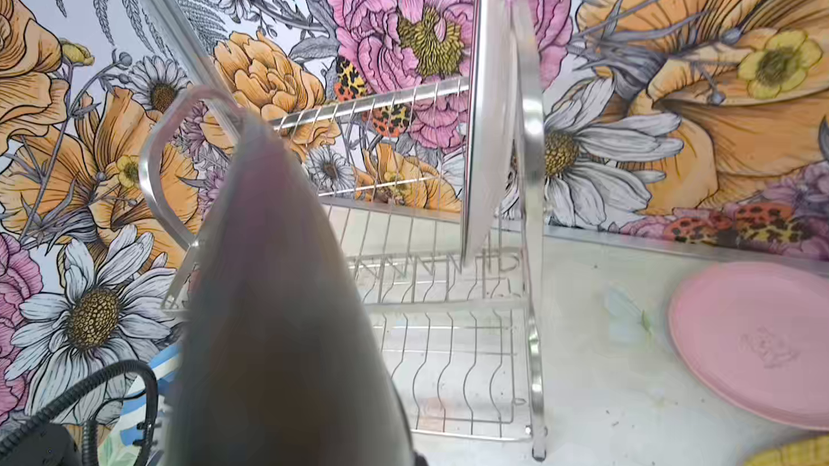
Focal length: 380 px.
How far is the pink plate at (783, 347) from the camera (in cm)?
46.0
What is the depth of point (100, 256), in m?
0.67
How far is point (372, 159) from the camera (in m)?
0.76
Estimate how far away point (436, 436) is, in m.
0.51
